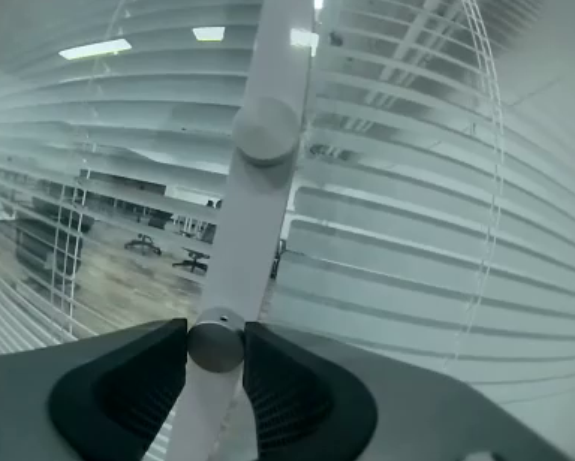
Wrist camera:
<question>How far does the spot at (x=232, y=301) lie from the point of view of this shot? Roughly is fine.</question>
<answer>0.12m</answer>
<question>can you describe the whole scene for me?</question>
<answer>the camera is looking through glass with white slatted blinds, and a pale bar with round caps runs up the middle. past the blinds on the left there's an office-like room with rolling chairs and ceiling lights. two dark gripper fingers come in from the bottom.</answer>
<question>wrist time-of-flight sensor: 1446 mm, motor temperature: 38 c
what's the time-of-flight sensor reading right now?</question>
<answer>it's reading 1446 mm.</answer>
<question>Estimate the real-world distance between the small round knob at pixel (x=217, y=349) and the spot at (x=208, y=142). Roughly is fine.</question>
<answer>0.13m</answer>
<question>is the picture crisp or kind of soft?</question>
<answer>it's kind of soft and hazy, with a cool greenish-grey tint.</answer>
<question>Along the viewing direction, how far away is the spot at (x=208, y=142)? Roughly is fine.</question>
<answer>0.15m</answer>
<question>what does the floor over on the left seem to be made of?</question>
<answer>it looks like wood or a wood-style laminate.</answer>
